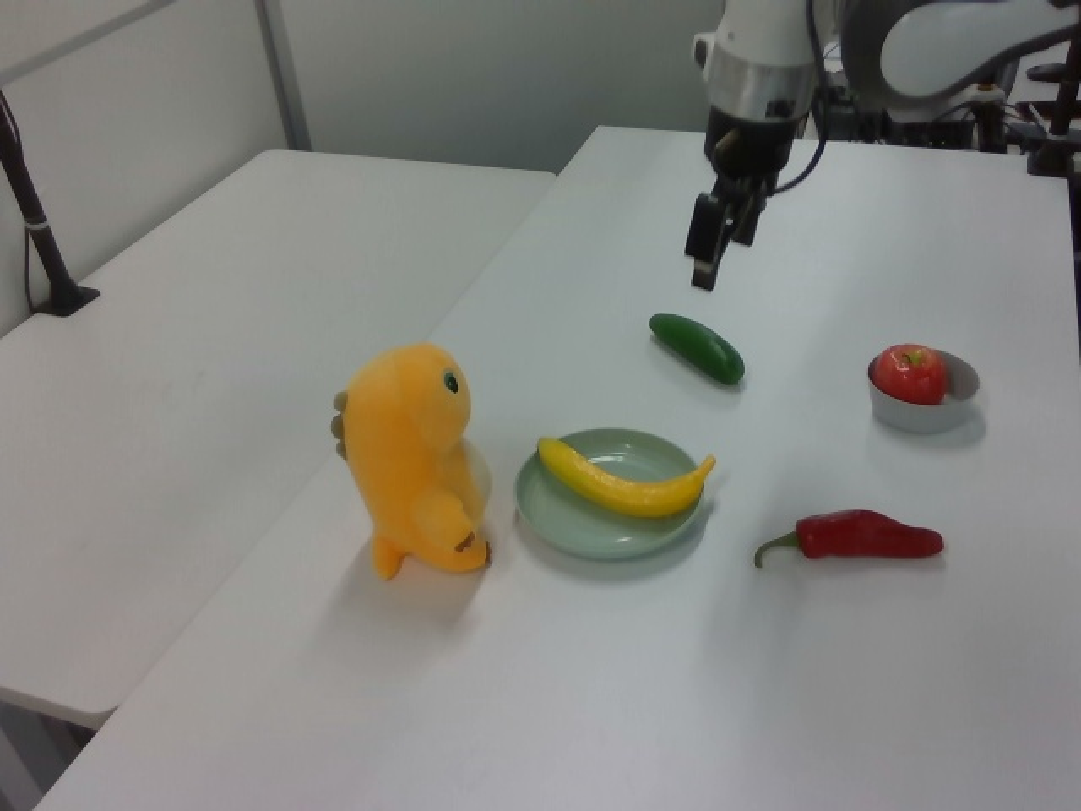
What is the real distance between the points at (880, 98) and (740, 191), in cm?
17.6
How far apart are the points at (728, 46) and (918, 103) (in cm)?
16.1
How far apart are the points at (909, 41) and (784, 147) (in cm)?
18.1
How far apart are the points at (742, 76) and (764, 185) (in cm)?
13.1
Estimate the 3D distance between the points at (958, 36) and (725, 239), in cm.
27.0
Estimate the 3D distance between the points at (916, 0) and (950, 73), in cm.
5.7
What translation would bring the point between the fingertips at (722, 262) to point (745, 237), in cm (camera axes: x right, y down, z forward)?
2.7, -2.8, 2.1
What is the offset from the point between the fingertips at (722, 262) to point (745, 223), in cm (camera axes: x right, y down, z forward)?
2.5, -4.0, 1.3
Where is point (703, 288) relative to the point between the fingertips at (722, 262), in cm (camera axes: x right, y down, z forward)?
-2.4, 2.9, -4.0
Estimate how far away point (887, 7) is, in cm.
70.6
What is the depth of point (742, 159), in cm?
87.7
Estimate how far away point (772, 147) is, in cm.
87.0
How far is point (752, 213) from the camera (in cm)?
99.5
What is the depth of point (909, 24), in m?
0.700
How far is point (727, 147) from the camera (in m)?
0.878
